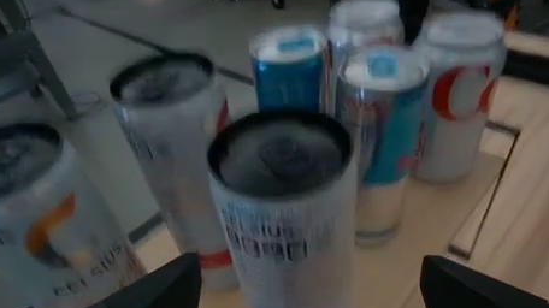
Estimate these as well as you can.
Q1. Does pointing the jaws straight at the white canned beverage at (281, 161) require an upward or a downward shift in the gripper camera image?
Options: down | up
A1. up

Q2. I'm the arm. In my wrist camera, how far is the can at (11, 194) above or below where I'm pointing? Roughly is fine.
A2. Up: 1 cm.

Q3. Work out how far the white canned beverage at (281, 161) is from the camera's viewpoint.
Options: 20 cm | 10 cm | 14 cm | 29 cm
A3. 14 cm

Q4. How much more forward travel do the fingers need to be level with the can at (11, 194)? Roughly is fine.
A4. 4 cm.

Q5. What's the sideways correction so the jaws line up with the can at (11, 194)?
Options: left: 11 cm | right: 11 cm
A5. left: 11 cm

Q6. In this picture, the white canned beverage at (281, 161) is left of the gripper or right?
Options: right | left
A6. left

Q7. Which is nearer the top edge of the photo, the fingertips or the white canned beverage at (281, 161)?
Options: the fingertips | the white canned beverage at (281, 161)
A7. the white canned beverage at (281, 161)

